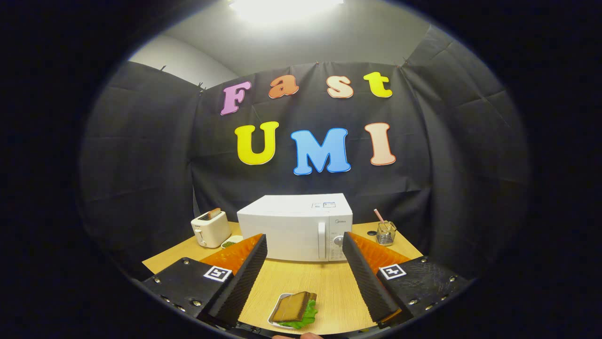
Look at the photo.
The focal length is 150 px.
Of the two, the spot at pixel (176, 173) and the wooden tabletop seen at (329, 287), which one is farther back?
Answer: the spot at pixel (176, 173)
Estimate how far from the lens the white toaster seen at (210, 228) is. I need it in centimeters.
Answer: 57.6 centimeters
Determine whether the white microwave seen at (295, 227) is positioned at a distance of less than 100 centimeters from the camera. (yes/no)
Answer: yes
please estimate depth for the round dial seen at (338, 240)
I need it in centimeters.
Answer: 45.5 centimeters
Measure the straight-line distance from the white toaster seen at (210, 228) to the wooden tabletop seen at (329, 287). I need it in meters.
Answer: 0.572 meters
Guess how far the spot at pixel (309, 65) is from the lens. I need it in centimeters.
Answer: 89.1 centimeters
